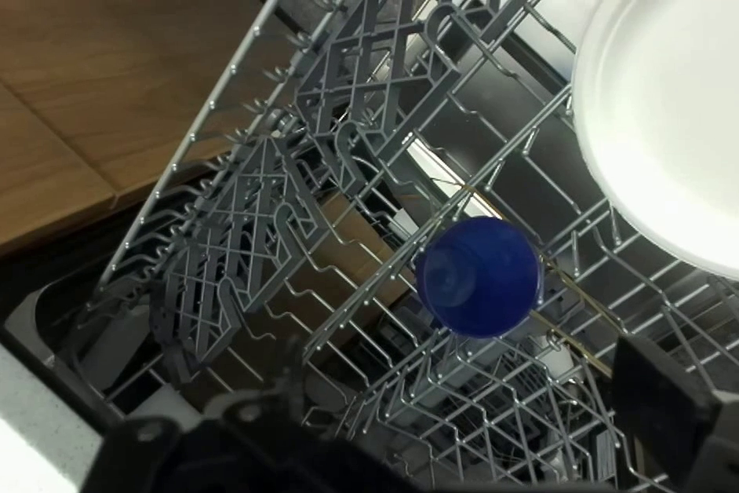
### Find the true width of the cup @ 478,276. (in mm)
I'd put it at 78 mm.

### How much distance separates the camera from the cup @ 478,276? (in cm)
38 cm or so.

